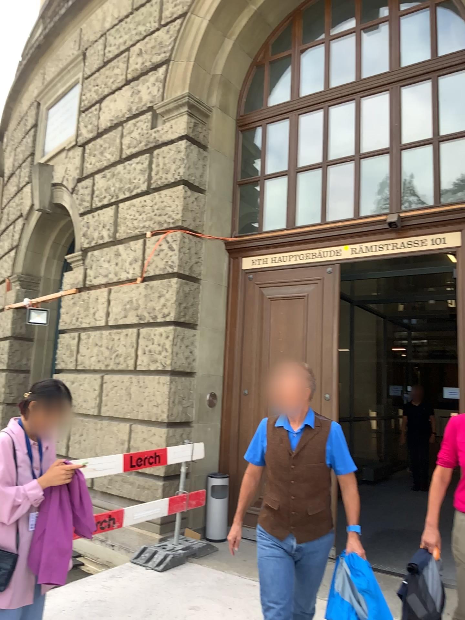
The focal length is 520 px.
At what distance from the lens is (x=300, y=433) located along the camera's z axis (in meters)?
2.69

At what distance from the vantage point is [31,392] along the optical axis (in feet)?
7.64

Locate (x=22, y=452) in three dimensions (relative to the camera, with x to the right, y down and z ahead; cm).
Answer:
(-93, 63, 226)

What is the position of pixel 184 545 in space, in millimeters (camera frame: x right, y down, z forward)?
(-461, 2207, 4809)

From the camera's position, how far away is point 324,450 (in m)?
2.68

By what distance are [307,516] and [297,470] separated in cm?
24

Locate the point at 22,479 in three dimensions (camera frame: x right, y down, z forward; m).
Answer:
(-0.92, 0.74, 2.23)

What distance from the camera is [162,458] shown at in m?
4.51

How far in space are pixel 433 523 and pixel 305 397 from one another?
3.20ft

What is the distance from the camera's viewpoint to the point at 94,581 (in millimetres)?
4062

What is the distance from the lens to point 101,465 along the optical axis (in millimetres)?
4059

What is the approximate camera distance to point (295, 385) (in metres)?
2.69

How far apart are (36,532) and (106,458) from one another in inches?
79.4

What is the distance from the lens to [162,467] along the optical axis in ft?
14.8

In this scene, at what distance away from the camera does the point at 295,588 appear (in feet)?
8.50

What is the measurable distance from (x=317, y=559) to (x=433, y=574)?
2.01 ft
